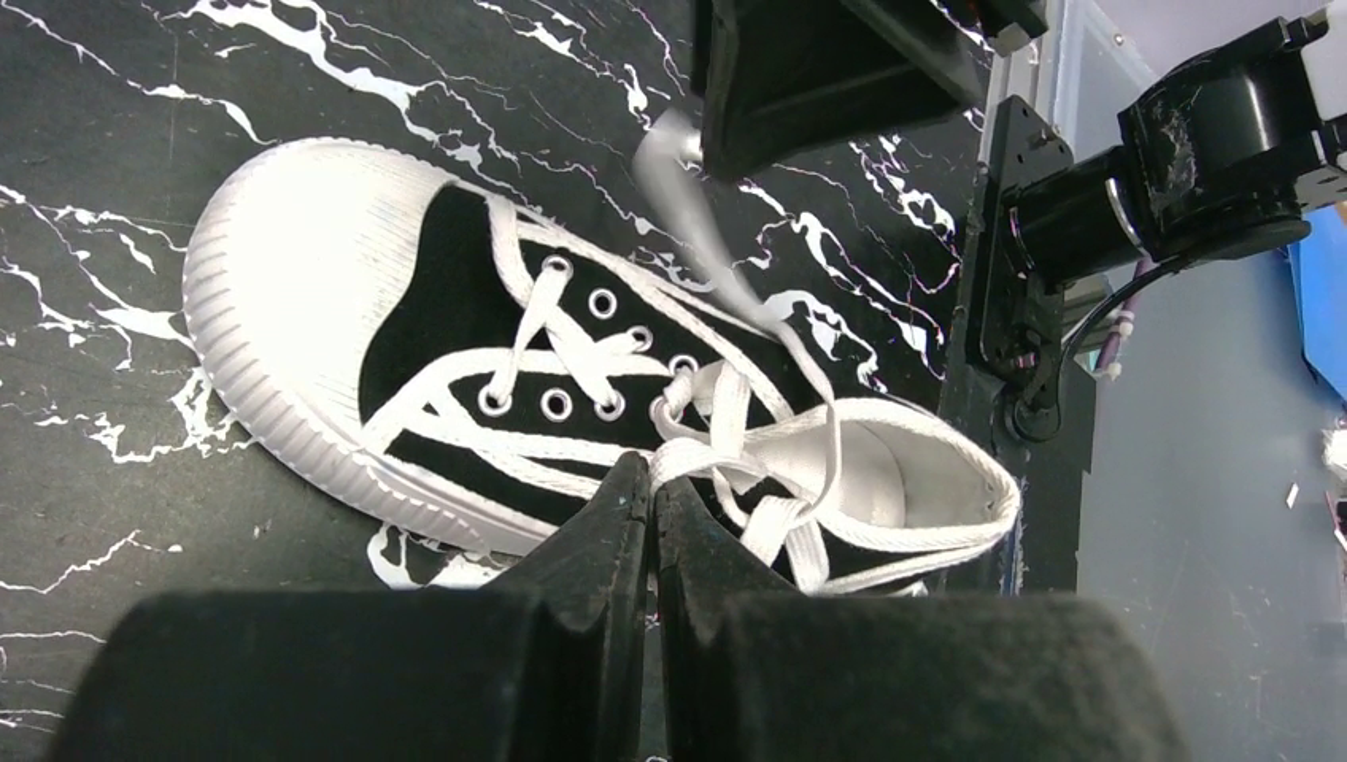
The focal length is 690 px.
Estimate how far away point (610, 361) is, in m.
0.184
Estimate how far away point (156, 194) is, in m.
0.183
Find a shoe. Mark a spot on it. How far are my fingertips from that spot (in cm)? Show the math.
Where the fingertips would meet: at (650, 469), depth ≈ 14.9 cm
Shoe: at (447, 353), depth ≈ 17.5 cm
Ahead = object depth − fingertip depth = 17.5 − 14.9 = 2.6 cm
Right of the fingertips ≈ -5.2 cm
Down from the fingertips ≈ -2.7 cm
Distance = √(ahead² + right² + down²) = √(2.6² + (-5.2)² + (-2.7)²) = 6.4 cm
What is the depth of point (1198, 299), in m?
0.532
